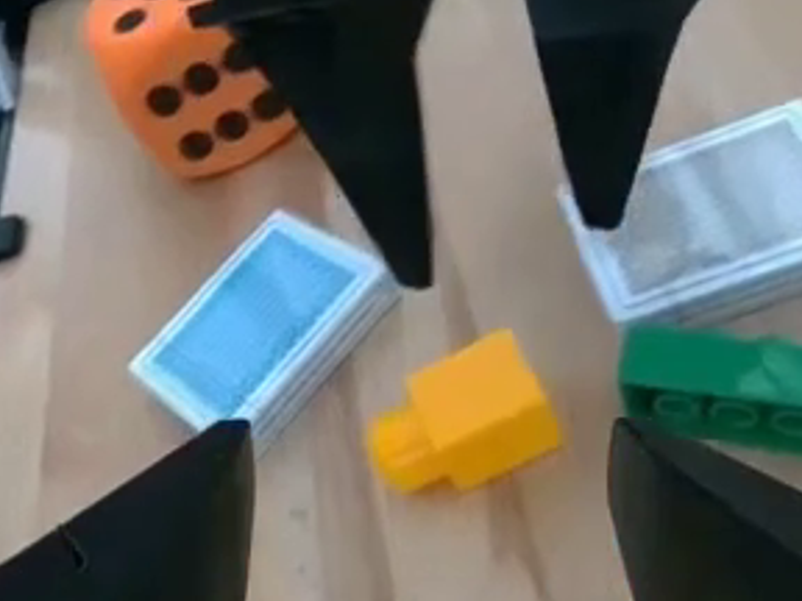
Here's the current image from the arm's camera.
[request] Which has fewer pixel columns between it and the image's left edge: the green brick at (764, 393) or the yellow brick at (472, 429)?
[reply] The yellow brick.
[request] Is the claim 'the green brick at (764, 393) is not on the right side of the photo' correct?
[reply] No.
